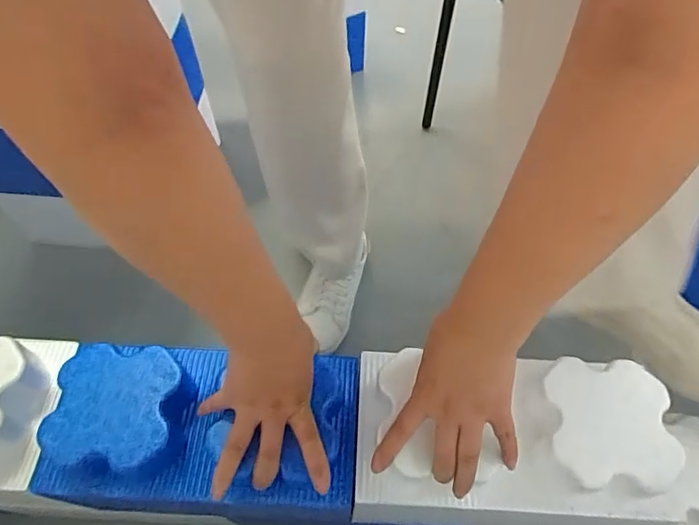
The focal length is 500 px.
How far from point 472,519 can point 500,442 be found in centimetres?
20.7

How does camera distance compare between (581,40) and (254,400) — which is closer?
(581,40)

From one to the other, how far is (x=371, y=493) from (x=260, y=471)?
0.102 metres

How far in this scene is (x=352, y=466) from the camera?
47.6 cm

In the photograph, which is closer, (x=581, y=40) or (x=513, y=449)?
(x=581, y=40)

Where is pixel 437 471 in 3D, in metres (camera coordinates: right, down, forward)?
(0.074, 0.176, 0.418)

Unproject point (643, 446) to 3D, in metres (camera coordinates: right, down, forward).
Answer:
(0.255, 0.160, 0.430)

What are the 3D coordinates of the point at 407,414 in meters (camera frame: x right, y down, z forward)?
(0.048, 0.126, 0.412)

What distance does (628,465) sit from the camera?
0.424 meters

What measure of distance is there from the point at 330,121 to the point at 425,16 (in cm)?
45.4

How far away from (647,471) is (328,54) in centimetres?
50.3

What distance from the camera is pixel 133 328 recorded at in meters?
0.906

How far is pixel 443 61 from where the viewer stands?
1.021 meters

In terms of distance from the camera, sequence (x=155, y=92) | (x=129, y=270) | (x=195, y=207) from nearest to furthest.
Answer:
(x=155, y=92), (x=195, y=207), (x=129, y=270)

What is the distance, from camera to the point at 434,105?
110.0cm

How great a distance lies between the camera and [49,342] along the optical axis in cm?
52.4

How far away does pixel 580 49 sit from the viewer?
0.801 ft

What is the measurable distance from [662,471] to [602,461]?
47 mm

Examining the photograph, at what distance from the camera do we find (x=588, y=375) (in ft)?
1.559

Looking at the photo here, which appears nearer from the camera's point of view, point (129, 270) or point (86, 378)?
point (86, 378)

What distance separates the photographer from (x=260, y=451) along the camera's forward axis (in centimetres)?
42.2

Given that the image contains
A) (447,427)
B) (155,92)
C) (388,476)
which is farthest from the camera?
(388,476)

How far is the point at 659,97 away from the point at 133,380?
459mm
